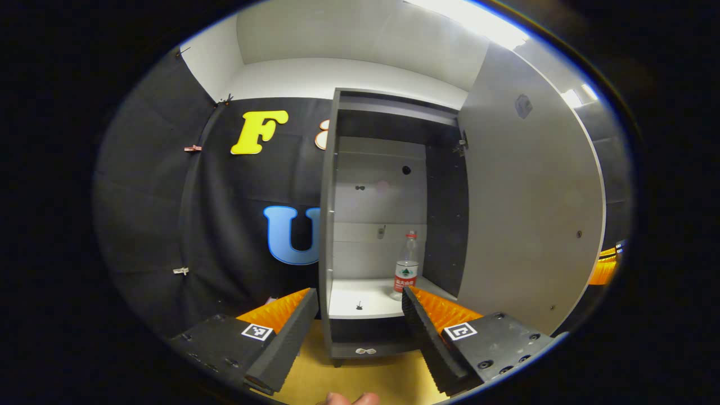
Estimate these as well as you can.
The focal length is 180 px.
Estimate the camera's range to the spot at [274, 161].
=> 77.4 centimeters
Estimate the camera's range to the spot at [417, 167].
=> 70.1 centimeters
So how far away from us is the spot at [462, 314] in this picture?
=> 8.3 centimeters
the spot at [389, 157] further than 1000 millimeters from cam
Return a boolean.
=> false
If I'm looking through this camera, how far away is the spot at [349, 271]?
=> 62.5 centimeters
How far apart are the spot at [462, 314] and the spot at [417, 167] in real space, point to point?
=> 69.2 centimeters
